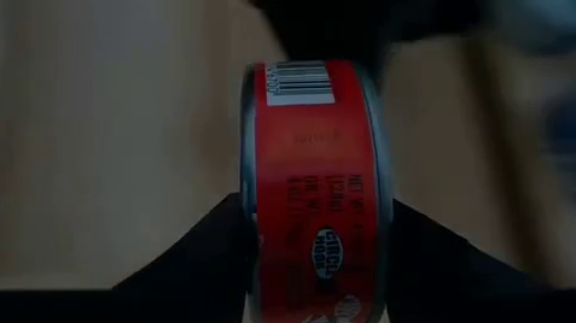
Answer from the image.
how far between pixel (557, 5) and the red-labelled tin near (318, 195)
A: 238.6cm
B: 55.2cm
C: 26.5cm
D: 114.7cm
C
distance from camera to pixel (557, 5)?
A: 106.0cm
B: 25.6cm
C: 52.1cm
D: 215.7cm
B
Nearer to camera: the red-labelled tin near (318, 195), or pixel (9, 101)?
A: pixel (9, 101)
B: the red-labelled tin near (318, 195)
B
